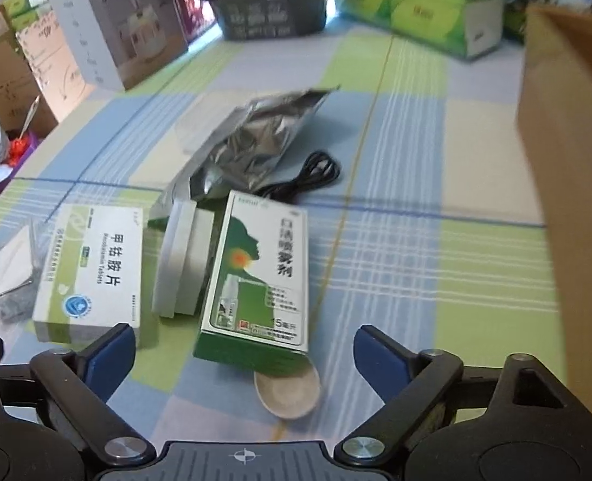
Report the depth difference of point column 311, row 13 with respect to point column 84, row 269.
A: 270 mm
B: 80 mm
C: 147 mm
A
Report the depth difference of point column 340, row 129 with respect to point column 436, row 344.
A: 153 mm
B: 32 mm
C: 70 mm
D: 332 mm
A
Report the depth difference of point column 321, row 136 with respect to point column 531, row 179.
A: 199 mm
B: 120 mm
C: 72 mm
C
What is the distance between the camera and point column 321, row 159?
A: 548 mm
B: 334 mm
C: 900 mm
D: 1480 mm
B
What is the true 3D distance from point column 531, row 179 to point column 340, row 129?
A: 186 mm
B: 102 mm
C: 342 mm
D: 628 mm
A
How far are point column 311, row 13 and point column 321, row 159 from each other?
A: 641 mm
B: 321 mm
B
